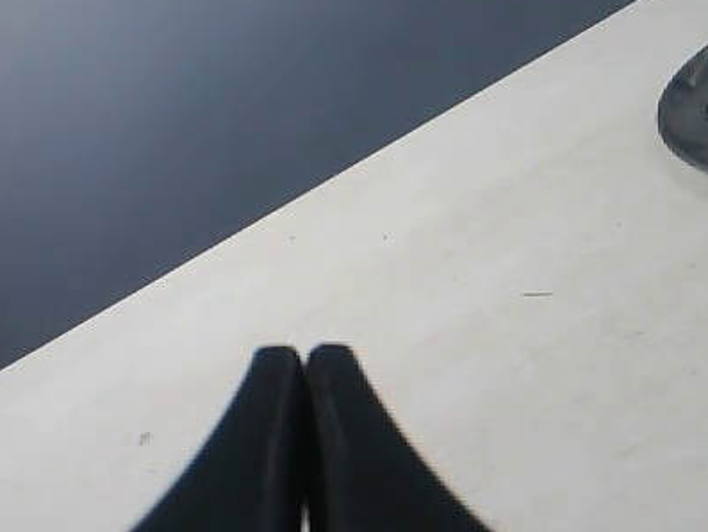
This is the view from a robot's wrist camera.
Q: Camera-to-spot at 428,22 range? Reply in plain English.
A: 989 mm.
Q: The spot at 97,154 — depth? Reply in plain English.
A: Somewhere near 942 mm.
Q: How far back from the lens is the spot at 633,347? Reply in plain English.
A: Roughly 410 mm.
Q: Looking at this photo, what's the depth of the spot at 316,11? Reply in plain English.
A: The spot at 316,11 sits about 944 mm away.
